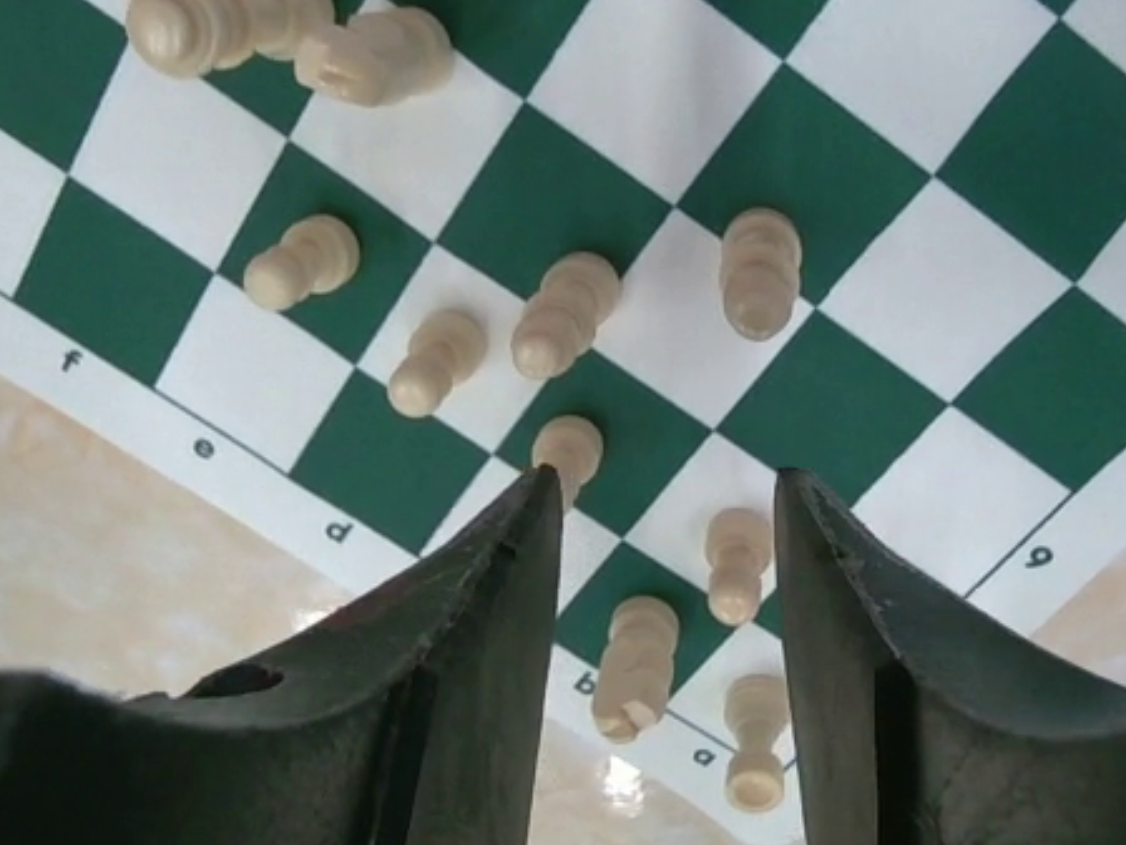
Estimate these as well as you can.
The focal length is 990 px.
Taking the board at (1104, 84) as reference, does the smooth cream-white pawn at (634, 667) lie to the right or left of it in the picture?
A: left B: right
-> A
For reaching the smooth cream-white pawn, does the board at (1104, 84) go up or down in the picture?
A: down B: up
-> A
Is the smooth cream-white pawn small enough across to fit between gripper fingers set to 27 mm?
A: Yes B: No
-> A
